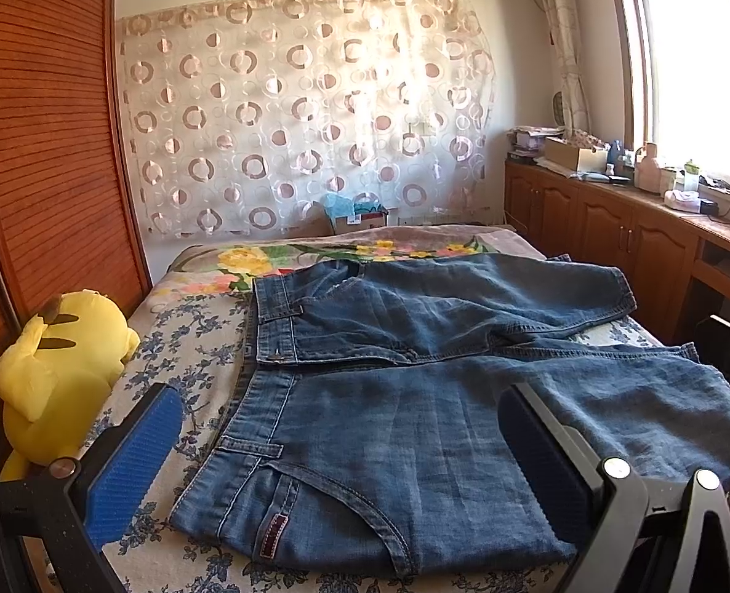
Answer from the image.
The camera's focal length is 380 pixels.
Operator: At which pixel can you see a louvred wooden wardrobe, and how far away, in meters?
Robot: [41, 128], 0.60 meters
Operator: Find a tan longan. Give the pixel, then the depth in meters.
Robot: not in view
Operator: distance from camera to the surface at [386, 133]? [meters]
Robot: about 2.01 meters
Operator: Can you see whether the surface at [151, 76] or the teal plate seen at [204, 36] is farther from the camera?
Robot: not visible
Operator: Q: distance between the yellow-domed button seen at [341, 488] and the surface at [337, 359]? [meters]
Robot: no yellow-domed button in view
